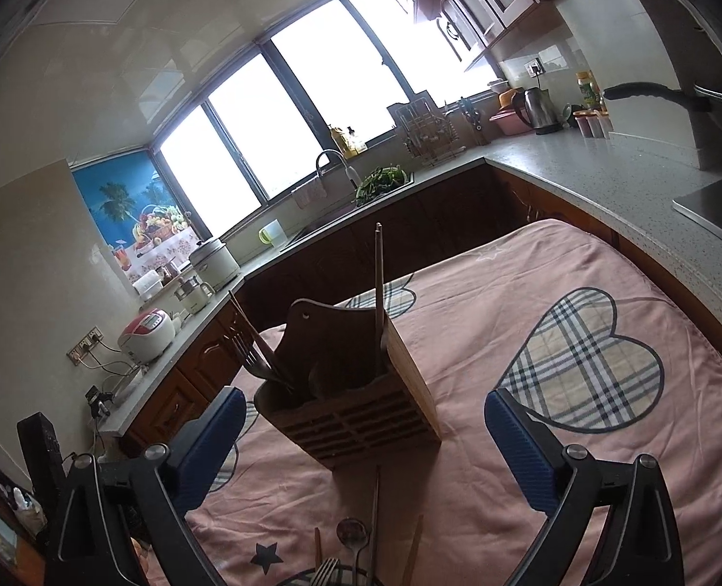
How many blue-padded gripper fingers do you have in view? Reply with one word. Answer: Two
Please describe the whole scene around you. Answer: I'm in a kitchen, facing a surface covered by a pink cloth with plaid heart patches, where a brown holder contains some utensils and more lie in front of it. Behind it, a counter runs around the room with a sink, leafy greens, a kettle and a white and red rice cooker. Bright windows sit above the counter, and a colourful picture of fruit and palm trees hangs on the left.
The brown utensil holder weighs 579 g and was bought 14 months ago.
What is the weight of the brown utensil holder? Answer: The brown utensil holder weighs 579 g.
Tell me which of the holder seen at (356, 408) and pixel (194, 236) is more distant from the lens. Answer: pixel (194, 236)
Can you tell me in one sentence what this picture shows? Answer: It shows my two gripper fingers in front of a utensil holder on a pink cloth, with a kitchen counter and windows behind.
